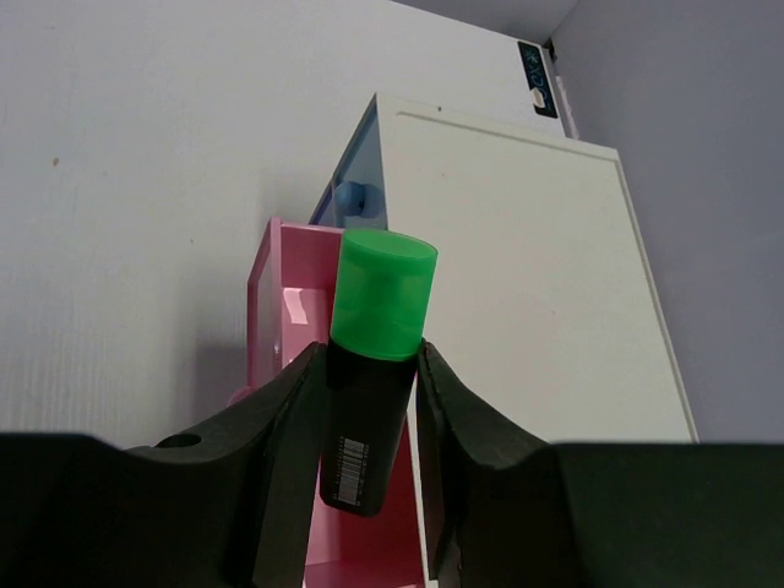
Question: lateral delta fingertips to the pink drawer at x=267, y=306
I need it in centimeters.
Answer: left by 4.7 cm

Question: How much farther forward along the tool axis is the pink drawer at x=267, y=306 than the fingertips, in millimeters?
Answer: 45 mm

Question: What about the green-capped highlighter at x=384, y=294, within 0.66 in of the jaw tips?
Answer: no

